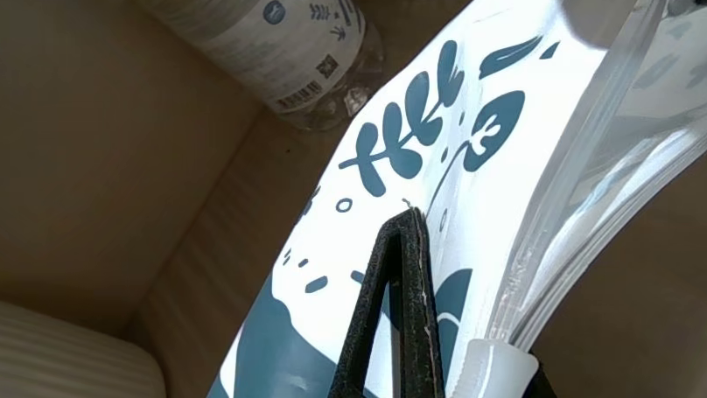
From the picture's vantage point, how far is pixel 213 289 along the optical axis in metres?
0.309

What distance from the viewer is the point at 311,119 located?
0.303 metres

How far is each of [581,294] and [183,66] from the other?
23.6 cm

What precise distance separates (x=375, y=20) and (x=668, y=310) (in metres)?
0.226

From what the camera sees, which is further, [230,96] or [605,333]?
[230,96]

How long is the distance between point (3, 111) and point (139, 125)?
62 millimetres

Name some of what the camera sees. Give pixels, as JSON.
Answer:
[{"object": "white slider", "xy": [487, 394]}]

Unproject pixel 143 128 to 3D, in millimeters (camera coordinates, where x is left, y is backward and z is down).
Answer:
(112, -315, -37)

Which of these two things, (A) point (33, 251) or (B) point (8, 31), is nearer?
(B) point (8, 31)

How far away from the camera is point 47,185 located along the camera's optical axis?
11.53 inches

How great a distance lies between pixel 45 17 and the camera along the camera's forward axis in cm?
27.0

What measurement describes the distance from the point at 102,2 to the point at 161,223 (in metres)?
0.122

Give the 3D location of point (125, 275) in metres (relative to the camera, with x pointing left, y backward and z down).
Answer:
(0.134, -0.335, 0.046)

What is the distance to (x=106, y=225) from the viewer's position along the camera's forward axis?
1.044 ft

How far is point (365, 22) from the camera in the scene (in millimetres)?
298

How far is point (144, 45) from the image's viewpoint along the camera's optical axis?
11.85 inches

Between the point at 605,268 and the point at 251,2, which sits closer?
the point at 605,268

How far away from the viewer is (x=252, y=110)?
1.160ft
